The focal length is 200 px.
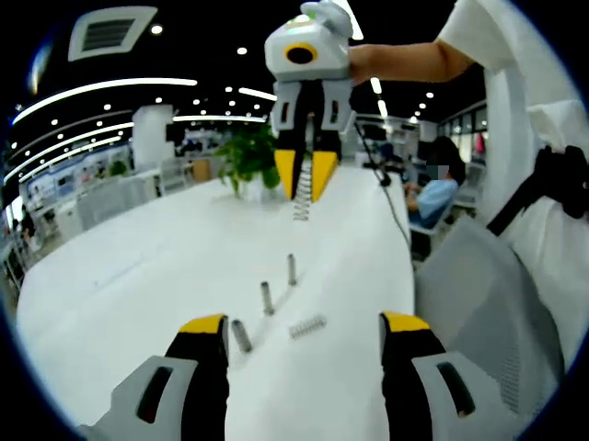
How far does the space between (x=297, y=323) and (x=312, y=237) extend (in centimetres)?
26.6

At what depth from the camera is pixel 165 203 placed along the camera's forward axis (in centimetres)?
79.0

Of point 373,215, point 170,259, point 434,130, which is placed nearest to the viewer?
point 170,259

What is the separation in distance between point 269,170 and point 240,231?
267 mm

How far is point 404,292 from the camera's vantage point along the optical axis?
29.6 centimetres

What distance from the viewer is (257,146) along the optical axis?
0.649 meters

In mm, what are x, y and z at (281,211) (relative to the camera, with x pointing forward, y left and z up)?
(661, 66, 46)

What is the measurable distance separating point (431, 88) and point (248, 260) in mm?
5412

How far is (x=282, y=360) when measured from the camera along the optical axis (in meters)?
0.196

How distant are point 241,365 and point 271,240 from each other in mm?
320

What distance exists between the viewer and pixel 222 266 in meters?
0.372

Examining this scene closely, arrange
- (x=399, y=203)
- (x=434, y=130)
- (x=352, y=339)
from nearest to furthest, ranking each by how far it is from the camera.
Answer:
(x=352, y=339), (x=399, y=203), (x=434, y=130)

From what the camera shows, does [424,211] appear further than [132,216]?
Yes

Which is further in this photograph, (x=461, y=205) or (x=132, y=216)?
(x=461, y=205)

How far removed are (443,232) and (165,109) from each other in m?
6.605

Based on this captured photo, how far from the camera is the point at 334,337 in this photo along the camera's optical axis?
22.8 centimetres

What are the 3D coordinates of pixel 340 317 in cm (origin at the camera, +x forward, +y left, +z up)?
(26.1, -5.9, -13.6)

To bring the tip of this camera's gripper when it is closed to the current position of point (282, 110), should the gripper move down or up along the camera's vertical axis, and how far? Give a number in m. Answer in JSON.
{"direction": "up", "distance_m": 0.177}

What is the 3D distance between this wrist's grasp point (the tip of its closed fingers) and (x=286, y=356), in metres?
0.136

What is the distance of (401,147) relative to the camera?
4625mm

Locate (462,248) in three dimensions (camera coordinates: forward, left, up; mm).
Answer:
(246, -274, -39)

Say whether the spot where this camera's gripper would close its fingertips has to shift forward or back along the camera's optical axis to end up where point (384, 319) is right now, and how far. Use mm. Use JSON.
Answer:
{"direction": "back", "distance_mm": 25}

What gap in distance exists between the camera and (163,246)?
43.0 centimetres

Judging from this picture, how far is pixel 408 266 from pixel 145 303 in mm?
521

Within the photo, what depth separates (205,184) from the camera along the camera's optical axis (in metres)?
1.131

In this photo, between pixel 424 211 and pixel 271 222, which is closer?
pixel 271 222

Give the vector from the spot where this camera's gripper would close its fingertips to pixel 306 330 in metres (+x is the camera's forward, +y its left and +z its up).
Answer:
(0.126, -0.004, -0.086)
